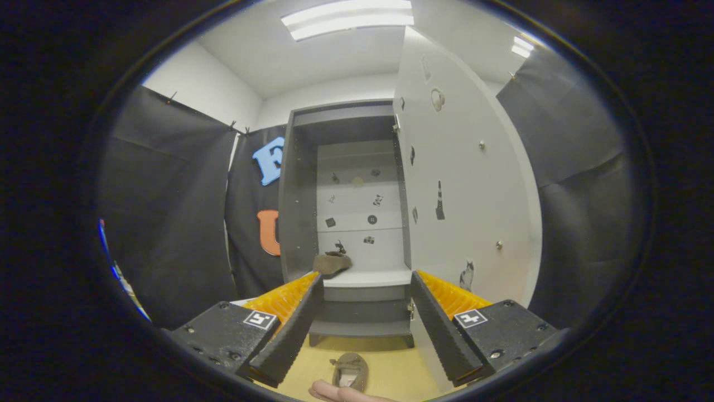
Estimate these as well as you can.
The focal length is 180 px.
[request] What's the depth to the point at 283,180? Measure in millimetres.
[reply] About 513 mm from the camera.
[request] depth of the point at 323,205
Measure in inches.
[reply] Looks like 29.8 in.
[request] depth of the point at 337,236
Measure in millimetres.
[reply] Close to 727 mm.
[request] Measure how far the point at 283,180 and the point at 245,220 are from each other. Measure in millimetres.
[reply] That's roughly 672 mm.
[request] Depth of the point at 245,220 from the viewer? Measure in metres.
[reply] Looks like 0.936 m.
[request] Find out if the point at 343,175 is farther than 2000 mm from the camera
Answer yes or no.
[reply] no
